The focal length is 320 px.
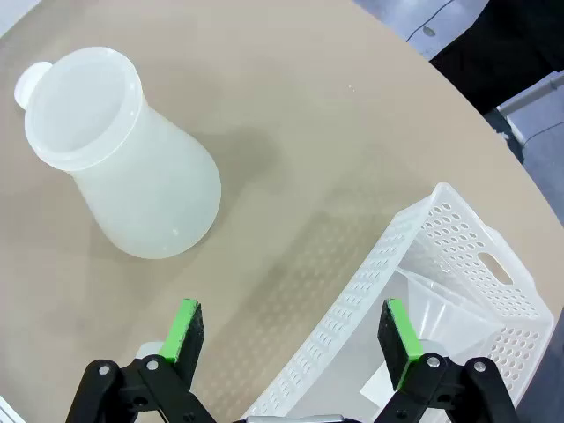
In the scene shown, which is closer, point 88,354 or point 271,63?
point 88,354

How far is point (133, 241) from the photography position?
20.6 centimetres

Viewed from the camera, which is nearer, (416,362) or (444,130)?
(416,362)

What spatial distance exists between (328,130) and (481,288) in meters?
0.23

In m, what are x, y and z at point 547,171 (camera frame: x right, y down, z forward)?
(1.504, -0.268, 1.344)

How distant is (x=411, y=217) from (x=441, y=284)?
102 mm

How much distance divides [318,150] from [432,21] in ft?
5.72

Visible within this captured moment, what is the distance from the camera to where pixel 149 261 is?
0.802ft

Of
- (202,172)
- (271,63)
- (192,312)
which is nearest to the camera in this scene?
(192,312)

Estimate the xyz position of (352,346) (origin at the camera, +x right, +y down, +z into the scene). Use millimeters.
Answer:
(62, 115, 265)

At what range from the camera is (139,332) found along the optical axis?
0.773ft

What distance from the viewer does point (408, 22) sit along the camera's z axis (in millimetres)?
1376

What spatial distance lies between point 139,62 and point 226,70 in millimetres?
89

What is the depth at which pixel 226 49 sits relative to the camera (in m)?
0.28

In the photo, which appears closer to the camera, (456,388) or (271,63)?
(456,388)

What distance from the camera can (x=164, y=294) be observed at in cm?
24.3

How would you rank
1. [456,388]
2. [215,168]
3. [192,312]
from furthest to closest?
[215,168], [192,312], [456,388]

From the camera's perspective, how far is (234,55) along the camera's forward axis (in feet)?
0.92

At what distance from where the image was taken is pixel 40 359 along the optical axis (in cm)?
21.3

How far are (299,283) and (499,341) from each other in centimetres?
24.6

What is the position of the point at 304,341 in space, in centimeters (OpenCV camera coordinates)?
(1.8, 10.5, 25.7)

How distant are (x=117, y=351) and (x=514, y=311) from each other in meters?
0.39

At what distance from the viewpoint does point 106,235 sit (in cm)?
23.8
